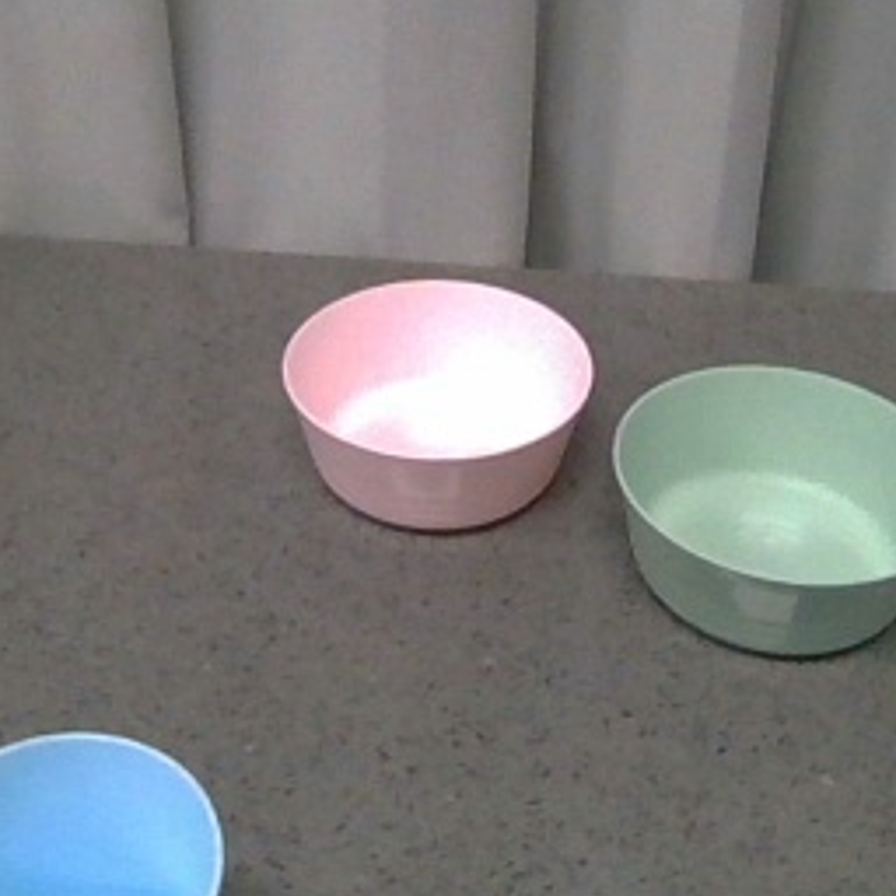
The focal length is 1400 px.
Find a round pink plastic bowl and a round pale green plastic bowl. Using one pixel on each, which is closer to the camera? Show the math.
Round pink plastic bowl: at (435, 390), depth ≈ 59.2 cm
Round pale green plastic bowl: at (792, 505), depth ≈ 52.8 cm
Depths: 52.8 < 59.2
Closer to the camera: round pale green plastic bowl
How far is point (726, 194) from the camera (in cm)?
66.4
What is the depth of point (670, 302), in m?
0.666
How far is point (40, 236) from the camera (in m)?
0.722
